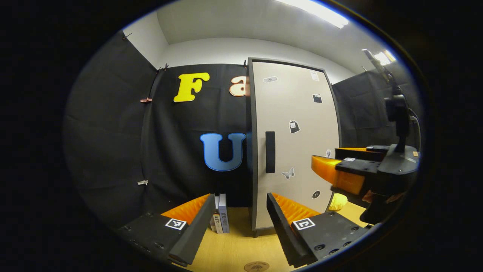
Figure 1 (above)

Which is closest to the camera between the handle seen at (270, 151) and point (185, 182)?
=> the handle seen at (270, 151)
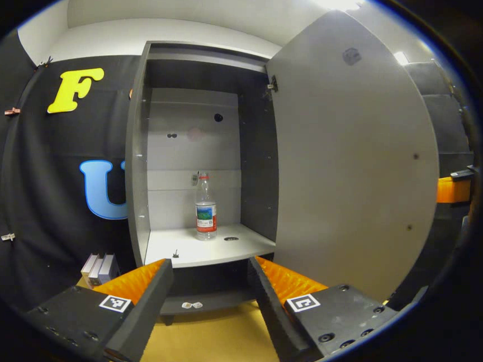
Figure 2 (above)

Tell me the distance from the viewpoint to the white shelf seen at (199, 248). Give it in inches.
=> 17.2 inches
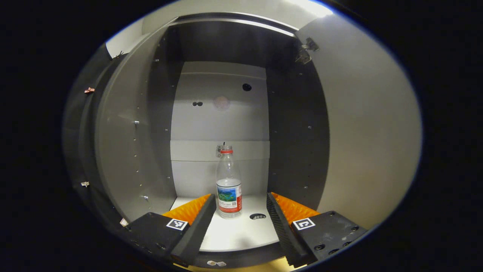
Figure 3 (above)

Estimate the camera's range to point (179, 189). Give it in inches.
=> 14.1 inches
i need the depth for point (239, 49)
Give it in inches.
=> 12.4 inches
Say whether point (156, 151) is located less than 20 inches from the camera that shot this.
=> yep
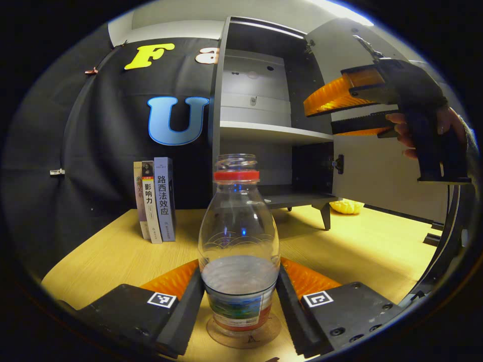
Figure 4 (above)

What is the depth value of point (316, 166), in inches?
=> 20.2 inches
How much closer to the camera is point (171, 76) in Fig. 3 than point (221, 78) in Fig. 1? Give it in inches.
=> 23.1 inches
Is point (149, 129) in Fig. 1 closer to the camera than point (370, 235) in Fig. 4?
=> nope
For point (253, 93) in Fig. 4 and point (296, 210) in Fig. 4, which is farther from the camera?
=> point (296, 210) in Fig. 4
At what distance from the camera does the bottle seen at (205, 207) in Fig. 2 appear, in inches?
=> 19.7 inches
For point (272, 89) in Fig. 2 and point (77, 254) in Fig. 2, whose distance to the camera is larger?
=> point (77, 254) in Fig. 2
